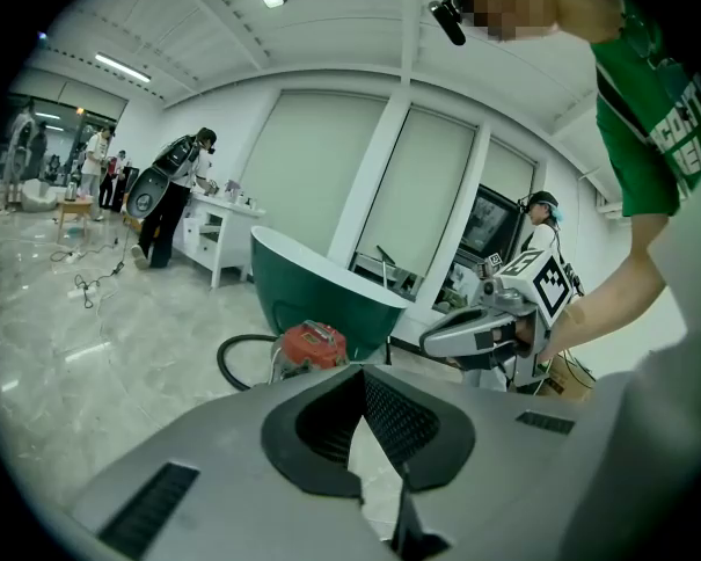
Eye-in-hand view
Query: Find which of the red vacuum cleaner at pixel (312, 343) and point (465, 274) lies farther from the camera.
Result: point (465, 274)
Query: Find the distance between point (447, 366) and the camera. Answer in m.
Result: around 1.51 m
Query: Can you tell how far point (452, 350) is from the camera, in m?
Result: around 0.17 m
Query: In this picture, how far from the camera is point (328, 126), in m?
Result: around 1.63 m
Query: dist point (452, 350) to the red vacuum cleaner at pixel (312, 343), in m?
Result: around 0.49 m
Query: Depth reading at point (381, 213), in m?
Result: around 1.71 m
